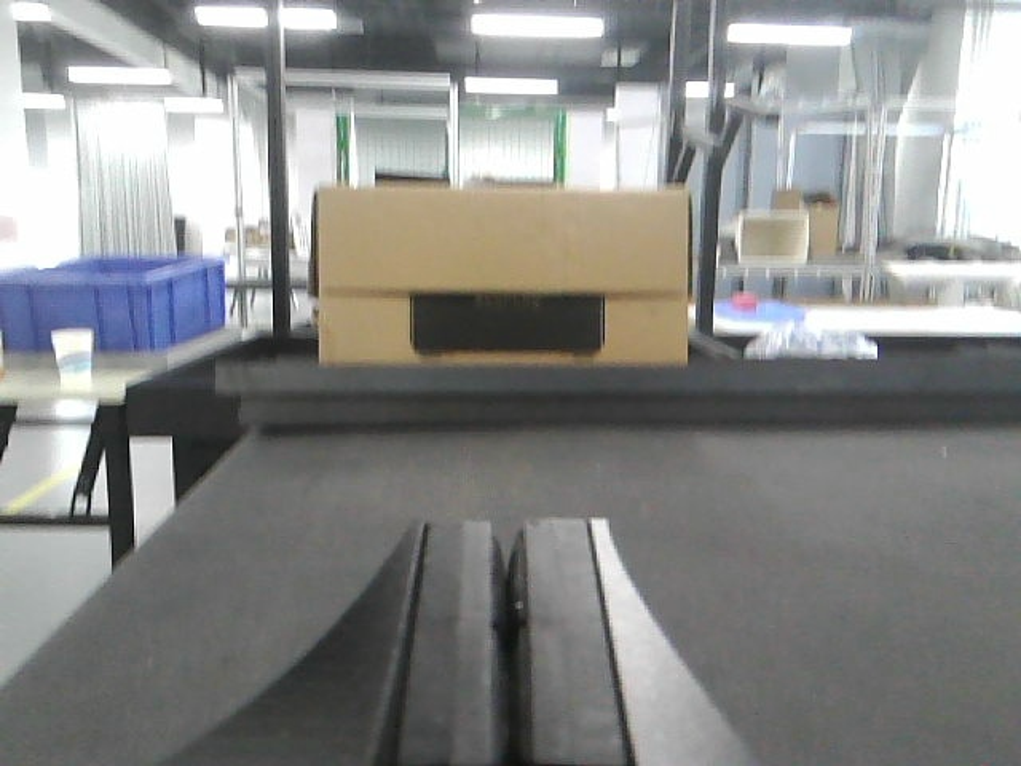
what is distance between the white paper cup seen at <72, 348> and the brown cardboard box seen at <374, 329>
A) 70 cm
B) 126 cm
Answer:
A
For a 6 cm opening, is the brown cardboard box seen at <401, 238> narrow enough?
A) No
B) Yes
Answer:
A
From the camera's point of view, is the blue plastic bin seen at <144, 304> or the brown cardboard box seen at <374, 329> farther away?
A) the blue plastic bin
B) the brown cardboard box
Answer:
A
